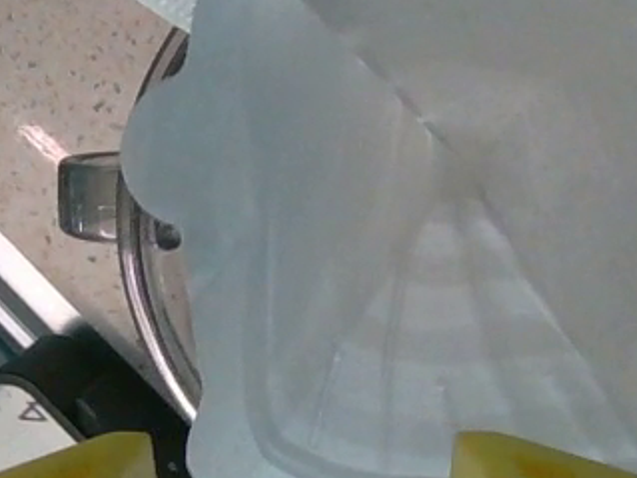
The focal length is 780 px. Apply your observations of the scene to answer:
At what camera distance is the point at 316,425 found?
13.7cm

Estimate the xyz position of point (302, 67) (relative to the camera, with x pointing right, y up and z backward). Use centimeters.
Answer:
(-0.2, 2.6, -11.8)

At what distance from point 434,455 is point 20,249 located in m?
0.230

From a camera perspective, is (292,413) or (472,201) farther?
(472,201)

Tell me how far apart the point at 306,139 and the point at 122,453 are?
2.32 inches

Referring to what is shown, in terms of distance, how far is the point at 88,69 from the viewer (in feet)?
0.975

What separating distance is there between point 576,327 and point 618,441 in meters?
0.023

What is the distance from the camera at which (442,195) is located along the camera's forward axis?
0.567 ft

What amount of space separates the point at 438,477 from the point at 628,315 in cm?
4.1

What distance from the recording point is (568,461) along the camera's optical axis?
0.083 metres

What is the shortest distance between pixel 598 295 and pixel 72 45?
229 millimetres

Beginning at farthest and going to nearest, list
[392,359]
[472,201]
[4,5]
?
[4,5] > [472,201] > [392,359]

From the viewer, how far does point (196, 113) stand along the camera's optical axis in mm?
100

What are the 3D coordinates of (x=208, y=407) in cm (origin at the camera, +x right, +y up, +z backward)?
(-1.7, -2.5, -12.0)

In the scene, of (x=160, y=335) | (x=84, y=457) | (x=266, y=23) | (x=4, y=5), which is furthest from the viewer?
(x=4, y=5)

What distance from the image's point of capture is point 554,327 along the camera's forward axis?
0.151 meters

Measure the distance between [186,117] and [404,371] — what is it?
0.071 m

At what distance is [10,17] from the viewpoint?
0.976 feet

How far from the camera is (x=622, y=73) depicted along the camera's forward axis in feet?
0.388

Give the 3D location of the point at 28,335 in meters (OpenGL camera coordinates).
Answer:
(-0.120, -0.039, -0.322)

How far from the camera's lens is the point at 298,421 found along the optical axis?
136 mm

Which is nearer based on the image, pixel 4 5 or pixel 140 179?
pixel 140 179
